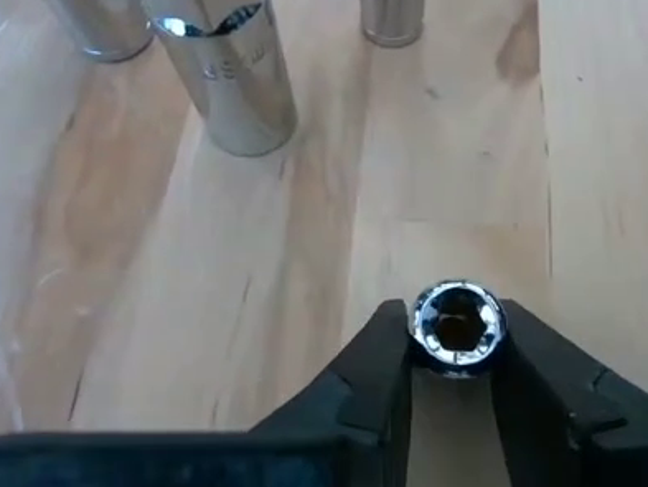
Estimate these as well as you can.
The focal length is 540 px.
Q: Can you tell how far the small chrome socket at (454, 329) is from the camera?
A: About 0.099 meters
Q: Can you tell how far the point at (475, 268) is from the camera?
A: About 0.116 meters
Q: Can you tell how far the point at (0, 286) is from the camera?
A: About 0.127 meters
